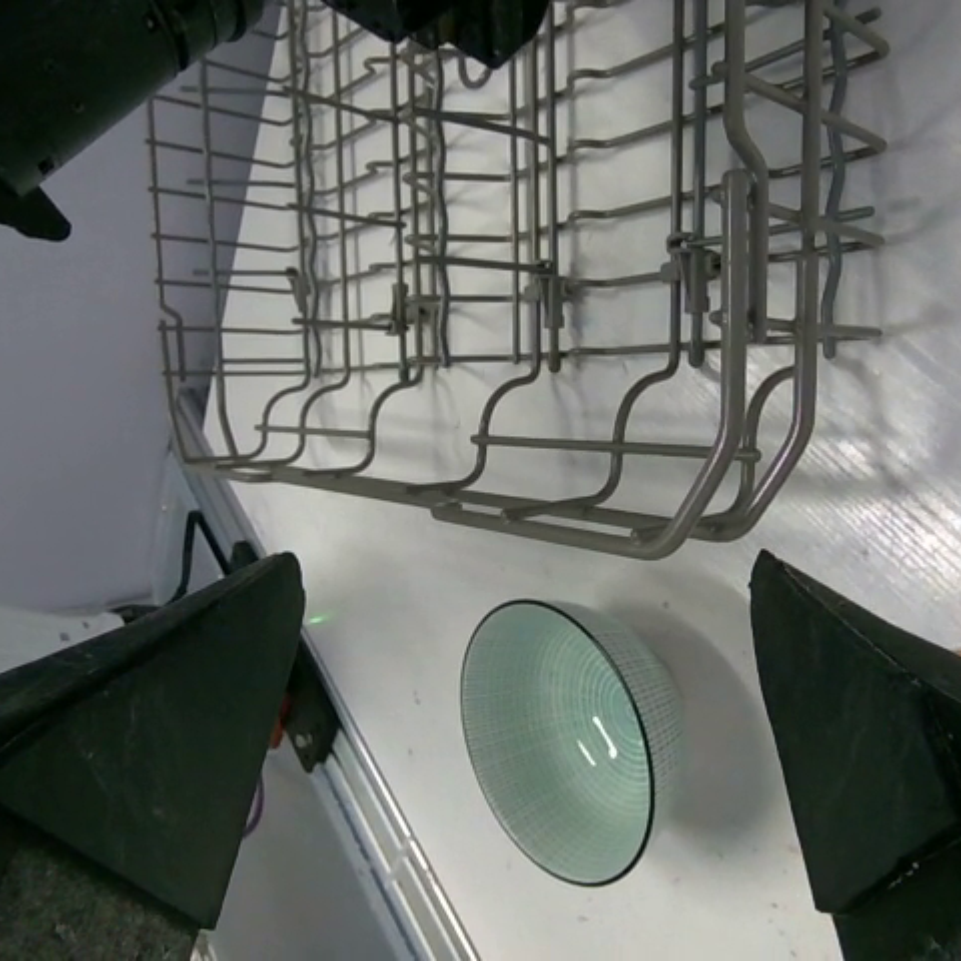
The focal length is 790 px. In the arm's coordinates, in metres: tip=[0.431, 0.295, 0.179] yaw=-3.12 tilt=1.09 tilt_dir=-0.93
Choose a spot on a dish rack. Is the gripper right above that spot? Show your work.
Dish rack: pixel (615, 445)
Spot straight below the gripper: (910, 507)
Error right in the picture ~ -0.128 m
Error up in the picture ~ 0.017 m
Picture right, in the arm's axes = (cos(yaw), sin(yaw)) = (cos(-3.12), sin(-3.12)) = (-1.000, -0.022)
Picture up, in the arm's axes = (-sin(yaw), cos(yaw)) = (0.022, -1.000)
Move = error right * picture right + error up * picture up = -0.128 * (-1.000, -0.022) + 0.017 * (0.022, -1.000) = (0.128, -0.014) m
Target = tip + move = (0.431, 0.295) + (0.128, -0.014) = (0.559, 0.281) m
Distance to move = sqrt(0.128**2 + (-0.014)**2) = 0.129 m
Lined up (within 0.02 m)? 0.129 >= 0.02, so no
